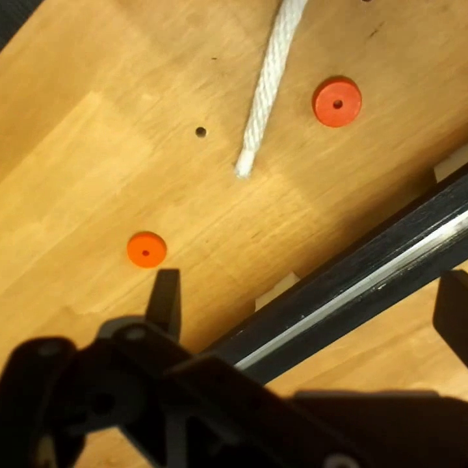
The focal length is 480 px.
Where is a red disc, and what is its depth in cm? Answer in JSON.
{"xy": [337, 98], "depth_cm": 37.5}
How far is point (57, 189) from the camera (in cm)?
44.2
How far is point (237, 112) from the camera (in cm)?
39.4
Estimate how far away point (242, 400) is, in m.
0.085
